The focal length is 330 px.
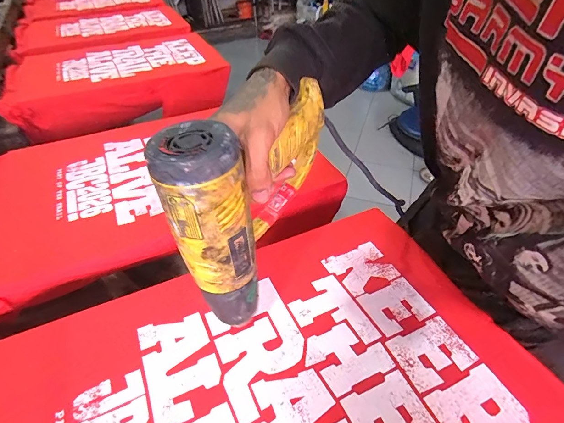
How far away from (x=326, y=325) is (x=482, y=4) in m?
0.342

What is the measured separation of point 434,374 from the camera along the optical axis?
1.203 feet

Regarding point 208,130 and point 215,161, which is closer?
point 215,161

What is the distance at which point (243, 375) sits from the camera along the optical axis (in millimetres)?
363

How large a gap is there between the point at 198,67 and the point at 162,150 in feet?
3.054

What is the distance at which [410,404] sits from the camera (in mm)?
343

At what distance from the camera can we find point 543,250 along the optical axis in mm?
253

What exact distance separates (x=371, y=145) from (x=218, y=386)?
218.1 centimetres

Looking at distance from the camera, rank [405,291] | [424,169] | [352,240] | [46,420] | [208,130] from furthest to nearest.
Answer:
[424,169]
[352,240]
[405,291]
[46,420]
[208,130]

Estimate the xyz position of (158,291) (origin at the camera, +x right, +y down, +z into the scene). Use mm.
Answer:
(-171, 110, 444)

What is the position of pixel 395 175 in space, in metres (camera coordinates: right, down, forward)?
(0.740, -0.234, 2.201)

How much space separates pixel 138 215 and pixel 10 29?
1.350 meters

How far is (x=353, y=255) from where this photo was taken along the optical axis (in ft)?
1.628

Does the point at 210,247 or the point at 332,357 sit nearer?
the point at 210,247

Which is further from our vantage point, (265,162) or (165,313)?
(165,313)

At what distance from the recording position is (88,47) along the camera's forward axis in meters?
1.168

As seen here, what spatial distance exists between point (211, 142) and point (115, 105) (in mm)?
889

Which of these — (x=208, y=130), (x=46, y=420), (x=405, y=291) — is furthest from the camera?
(x=405, y=291)

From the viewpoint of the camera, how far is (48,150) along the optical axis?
0.707 m

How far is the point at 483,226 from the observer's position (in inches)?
13.82

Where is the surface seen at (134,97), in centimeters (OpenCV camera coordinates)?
(-43.9, -33.9, 99.2)

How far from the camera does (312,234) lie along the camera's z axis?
20.77 inches

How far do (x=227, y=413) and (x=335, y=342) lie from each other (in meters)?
0.145
